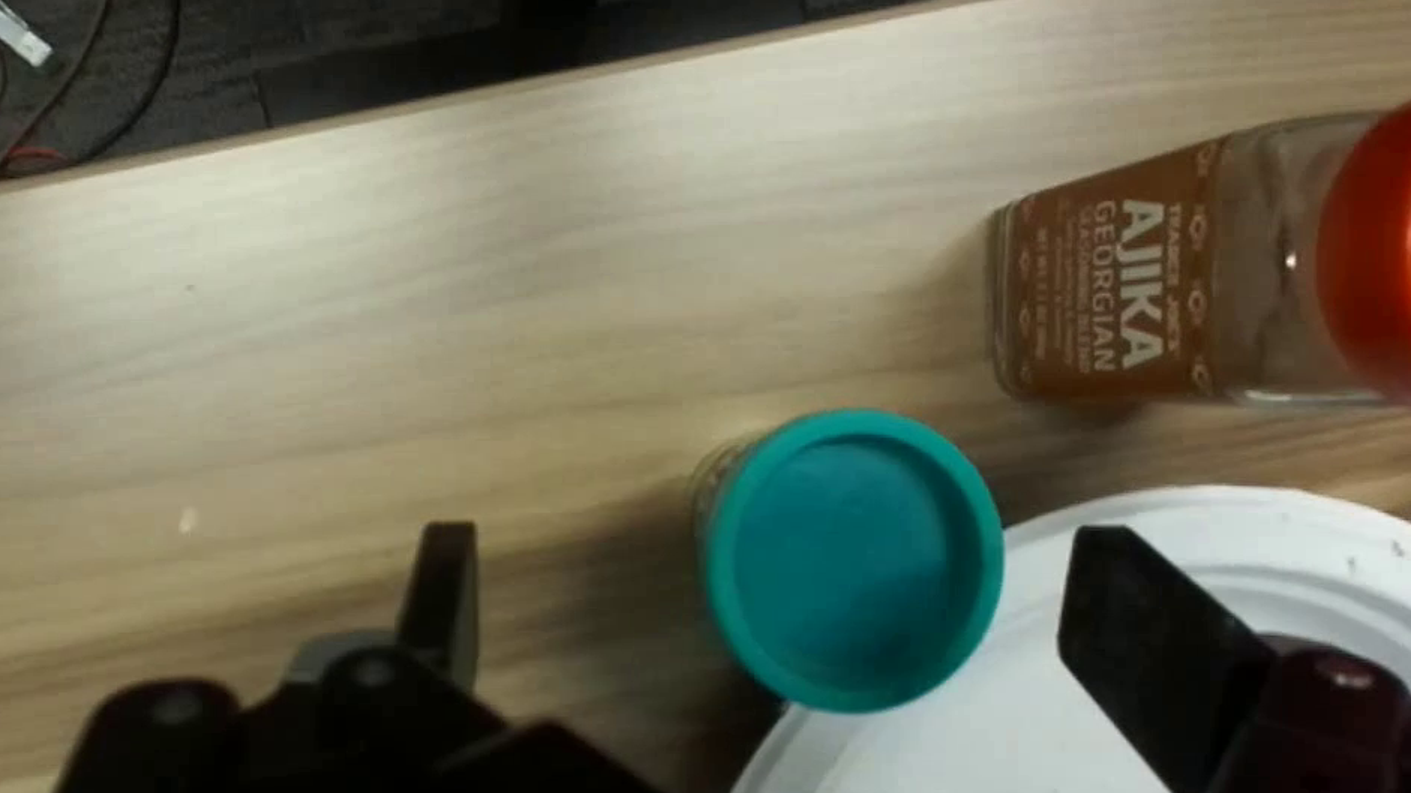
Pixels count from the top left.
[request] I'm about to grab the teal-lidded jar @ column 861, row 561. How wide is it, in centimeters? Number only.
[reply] 5.0
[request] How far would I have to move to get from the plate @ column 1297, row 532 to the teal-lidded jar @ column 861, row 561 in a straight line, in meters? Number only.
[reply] 0.105
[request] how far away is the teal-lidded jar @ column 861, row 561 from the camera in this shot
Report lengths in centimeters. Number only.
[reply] 18.6
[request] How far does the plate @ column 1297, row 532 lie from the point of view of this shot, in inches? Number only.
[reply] 8.8
